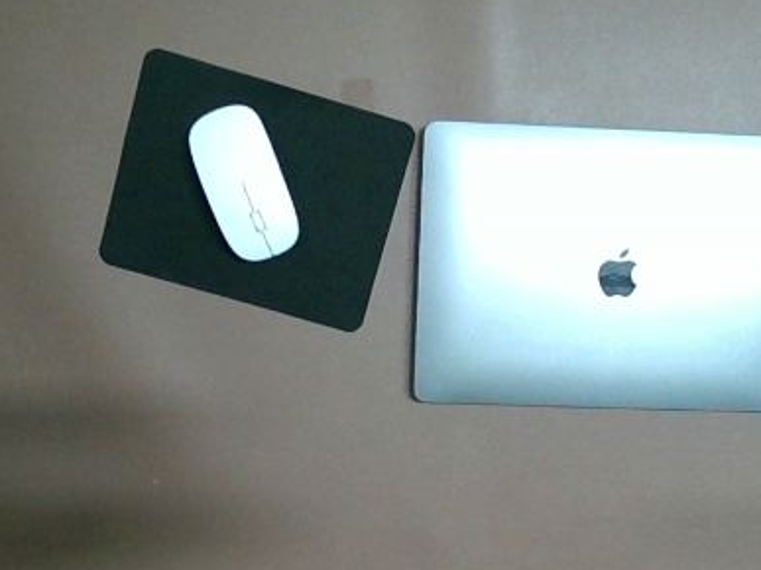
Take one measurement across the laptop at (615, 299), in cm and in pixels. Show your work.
Actual span: about 21.0 cm
Edge pixels: (611, 406), (623, 131)
Span in the image = sqrt((623 - 611)^2 + (406 - 131)^2) = 275 px
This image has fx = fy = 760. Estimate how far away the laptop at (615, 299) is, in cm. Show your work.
Distance = focal length * actual span / span in the image = 760 * 21.0 / 275 = 58.0 cm
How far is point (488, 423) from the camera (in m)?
0.611
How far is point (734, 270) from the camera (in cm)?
58.9
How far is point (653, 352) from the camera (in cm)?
59.9
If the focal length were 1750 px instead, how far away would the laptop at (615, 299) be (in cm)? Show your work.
Distance = focal length * actual span / span in the image = 1750 * 21.0 / 275 = 133.6 cm
